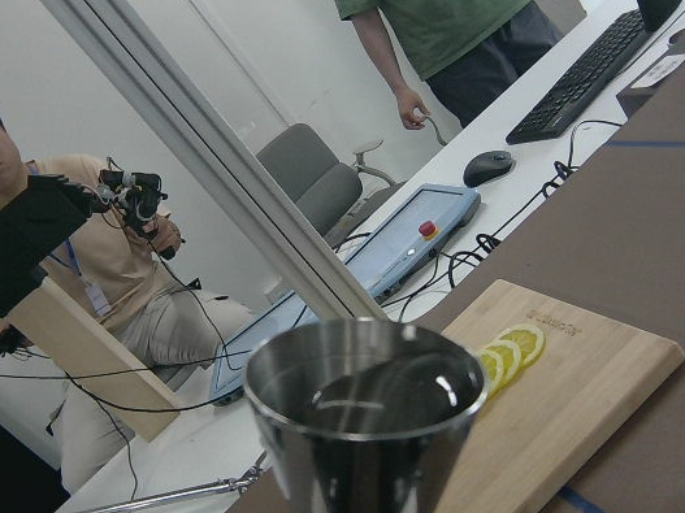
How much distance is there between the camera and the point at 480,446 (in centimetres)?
51.8

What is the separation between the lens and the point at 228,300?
5.093ft

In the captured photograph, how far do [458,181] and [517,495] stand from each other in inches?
34.63

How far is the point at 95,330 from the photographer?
1.214 metres

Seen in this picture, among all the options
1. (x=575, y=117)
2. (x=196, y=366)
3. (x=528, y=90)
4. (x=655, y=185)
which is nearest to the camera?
(x=655, y=185)

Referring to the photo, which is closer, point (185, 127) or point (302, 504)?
point (302, 504)

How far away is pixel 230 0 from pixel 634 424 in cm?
241.0

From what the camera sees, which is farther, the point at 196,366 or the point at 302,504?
the point at 196,366

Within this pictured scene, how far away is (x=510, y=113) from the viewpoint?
1357mm

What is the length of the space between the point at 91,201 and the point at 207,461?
21.68 inches

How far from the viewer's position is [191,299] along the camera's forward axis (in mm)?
1594

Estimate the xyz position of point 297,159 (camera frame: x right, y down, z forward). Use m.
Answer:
(-0.190, -0.406, 2.509)

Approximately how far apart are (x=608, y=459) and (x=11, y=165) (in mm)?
1499

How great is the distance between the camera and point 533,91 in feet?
4.464

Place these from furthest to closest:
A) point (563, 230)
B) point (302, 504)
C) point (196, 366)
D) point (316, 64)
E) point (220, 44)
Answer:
point (316, 64), point (220, 44), point (196, 366), point (563, 230), point (302, 504)

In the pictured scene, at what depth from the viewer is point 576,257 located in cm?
64.9

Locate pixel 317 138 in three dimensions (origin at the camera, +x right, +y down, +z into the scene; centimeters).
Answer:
(-10.5, -50.0, 255.5)

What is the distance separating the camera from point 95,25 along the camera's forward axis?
0.549 m

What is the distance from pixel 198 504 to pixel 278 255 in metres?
0.573

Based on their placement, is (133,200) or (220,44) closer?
(133,200)

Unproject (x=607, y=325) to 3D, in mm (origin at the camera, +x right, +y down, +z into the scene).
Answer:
(225, 59, 524)

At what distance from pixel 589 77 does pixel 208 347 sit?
1.017 metres

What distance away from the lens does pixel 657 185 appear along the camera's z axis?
652 mm
